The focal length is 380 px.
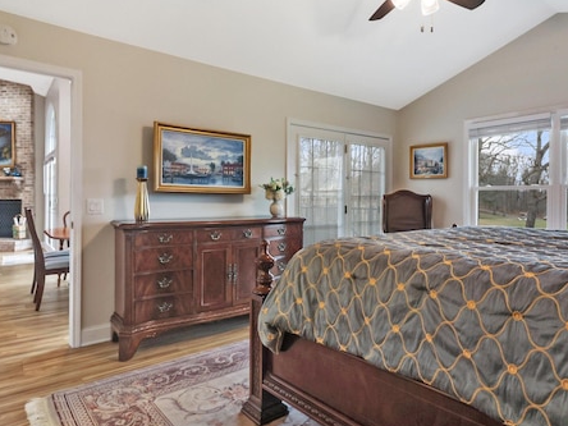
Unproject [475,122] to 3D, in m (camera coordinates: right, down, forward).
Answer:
(2.33, -1.11, 4.50)

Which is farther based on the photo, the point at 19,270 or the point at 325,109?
the point at 19,270

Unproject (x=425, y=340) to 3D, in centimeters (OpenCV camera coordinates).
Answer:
(49, 44, 129)

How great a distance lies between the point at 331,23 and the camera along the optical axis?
3511 millimetres

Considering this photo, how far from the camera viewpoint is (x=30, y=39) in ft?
9.38

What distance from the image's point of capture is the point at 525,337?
1068mm

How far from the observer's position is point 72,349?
10.0 feet

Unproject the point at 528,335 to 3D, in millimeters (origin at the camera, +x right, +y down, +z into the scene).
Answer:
(701, 350, 1061)

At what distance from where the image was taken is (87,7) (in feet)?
9.36

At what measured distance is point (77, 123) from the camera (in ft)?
10.0

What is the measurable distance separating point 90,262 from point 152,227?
2.20ft

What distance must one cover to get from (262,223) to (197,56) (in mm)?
1662

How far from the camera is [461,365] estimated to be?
1188 mm

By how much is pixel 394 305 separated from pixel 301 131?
3284mm

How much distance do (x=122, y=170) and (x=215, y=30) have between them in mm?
1452

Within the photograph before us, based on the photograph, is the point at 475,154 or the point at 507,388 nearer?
the point at 507,388

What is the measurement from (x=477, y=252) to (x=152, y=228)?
2283mm

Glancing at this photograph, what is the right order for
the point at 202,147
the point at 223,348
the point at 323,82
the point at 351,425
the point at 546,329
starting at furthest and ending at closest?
1. the point at 323,82
2. the point at 202,147
3. the point at 223,348
4. the point at 351,425
5. the point at 546,329

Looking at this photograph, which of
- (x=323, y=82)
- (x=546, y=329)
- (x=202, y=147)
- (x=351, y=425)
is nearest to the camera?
(x=546, y=329)

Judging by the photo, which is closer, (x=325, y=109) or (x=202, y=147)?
(x=202, y=147)

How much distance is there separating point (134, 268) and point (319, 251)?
1.71 meters

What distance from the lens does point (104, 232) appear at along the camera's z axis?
3.21 m

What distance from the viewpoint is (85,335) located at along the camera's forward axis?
10.3 feet
